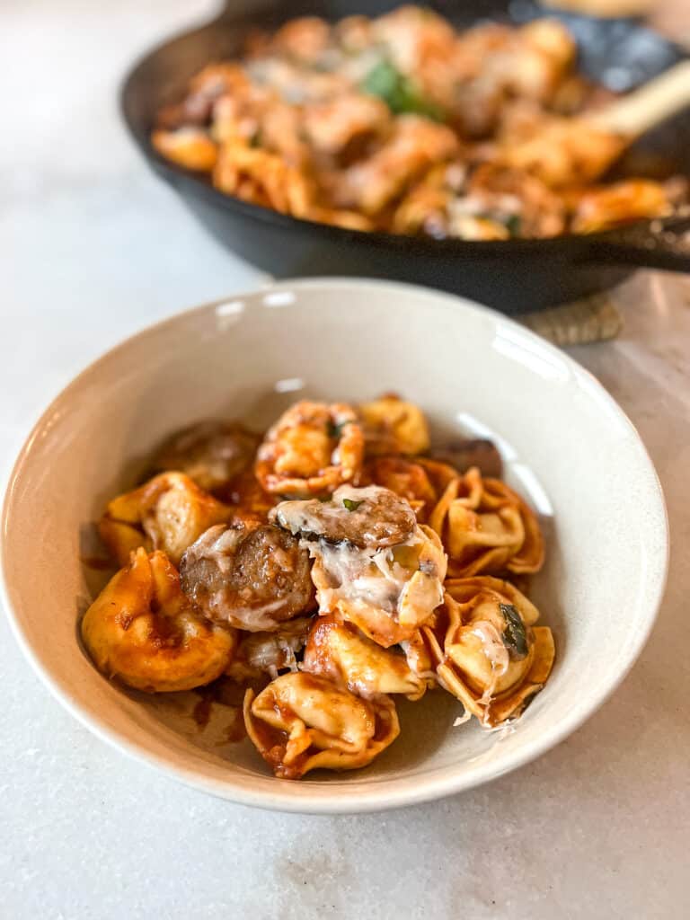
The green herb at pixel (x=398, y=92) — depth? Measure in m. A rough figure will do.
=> 0.56
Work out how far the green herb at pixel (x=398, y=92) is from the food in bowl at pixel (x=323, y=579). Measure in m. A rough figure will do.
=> 0.29
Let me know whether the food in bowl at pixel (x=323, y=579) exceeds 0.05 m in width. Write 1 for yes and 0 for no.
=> 1
